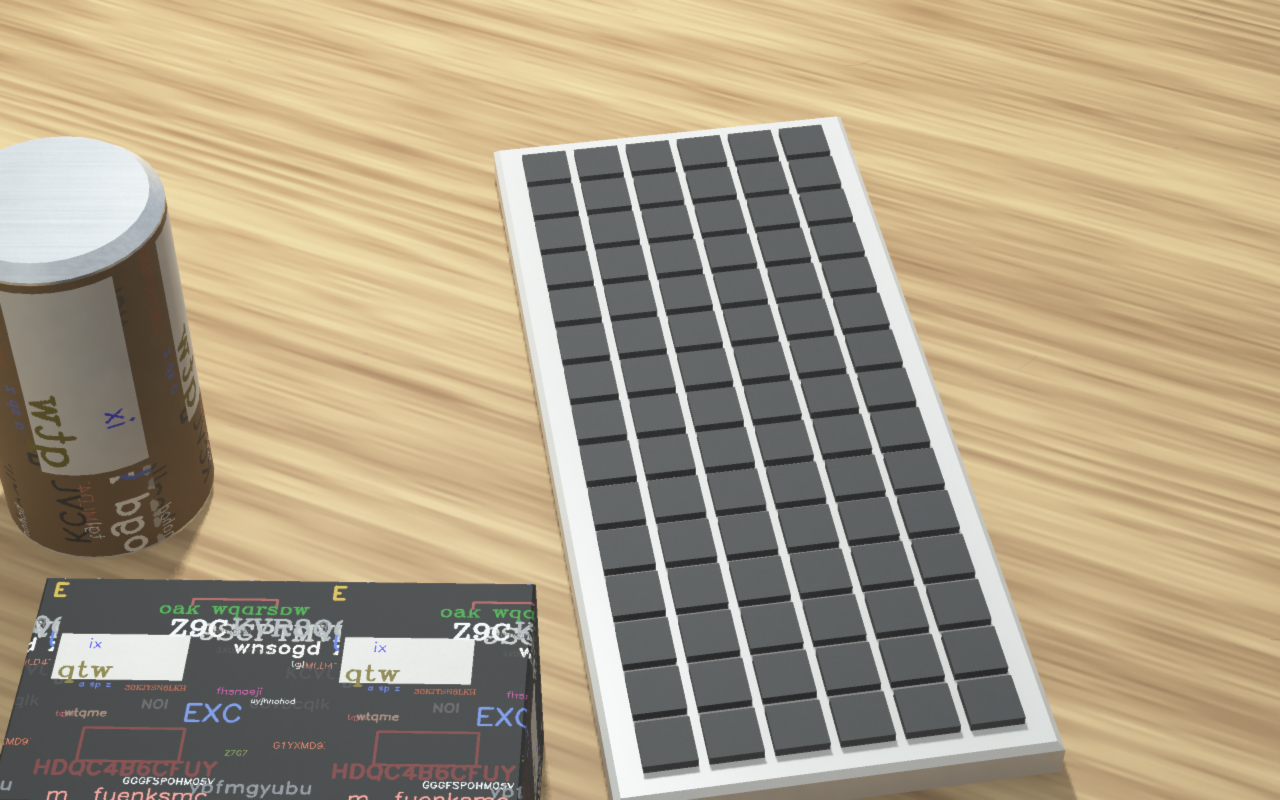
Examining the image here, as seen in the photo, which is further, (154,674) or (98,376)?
(98,376)

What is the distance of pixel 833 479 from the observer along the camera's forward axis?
2.543 feet

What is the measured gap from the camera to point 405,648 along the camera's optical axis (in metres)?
0.658

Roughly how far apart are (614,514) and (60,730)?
0.197 meters

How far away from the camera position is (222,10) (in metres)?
0.992

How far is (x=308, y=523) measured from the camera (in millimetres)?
786

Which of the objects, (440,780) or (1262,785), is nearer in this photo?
(440,780)

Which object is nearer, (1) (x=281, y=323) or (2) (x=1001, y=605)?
(2) (x=1001, y=605)

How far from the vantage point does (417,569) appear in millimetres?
772

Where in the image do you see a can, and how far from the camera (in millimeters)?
[95,354], 714 millimeters

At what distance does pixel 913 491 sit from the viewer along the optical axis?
2.540 ft

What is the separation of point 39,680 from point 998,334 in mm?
358

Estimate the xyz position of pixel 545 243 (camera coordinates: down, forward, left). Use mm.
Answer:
(-55, 859, 33)

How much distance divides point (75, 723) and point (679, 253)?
0.984ft

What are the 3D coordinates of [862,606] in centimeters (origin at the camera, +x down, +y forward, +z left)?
(6.2, 74.1, -6.7)

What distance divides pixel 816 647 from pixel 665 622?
45 millimetres

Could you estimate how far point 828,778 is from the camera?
27.41 inches

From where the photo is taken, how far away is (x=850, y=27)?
0.981m
